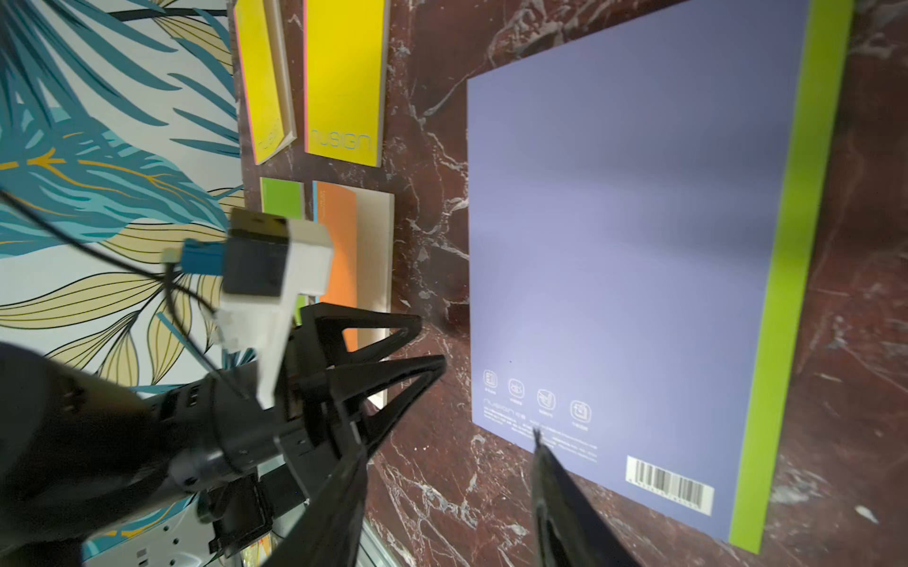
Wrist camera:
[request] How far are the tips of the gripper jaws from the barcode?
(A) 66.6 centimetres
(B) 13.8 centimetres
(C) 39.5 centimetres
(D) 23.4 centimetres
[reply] (B) 13.8 centimetres
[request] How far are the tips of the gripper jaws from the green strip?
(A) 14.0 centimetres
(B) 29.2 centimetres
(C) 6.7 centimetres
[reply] (A) 14.0 centimetres
